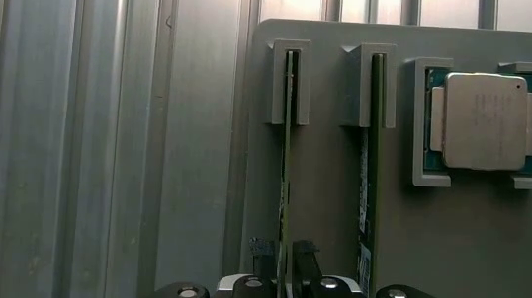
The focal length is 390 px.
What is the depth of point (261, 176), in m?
0.18
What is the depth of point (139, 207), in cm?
18.4
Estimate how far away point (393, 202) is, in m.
0.18
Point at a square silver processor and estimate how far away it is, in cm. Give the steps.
Location: (486, 127)
Opposite edges: (486, 74), (486, 170)
Size in pixels = 170 - 74 = 96 px
Actual size ≈ 4.3 cm
Distance = focal length * actual size / size in pixels = 390 * 4.3 / 96 = 17.5 cm
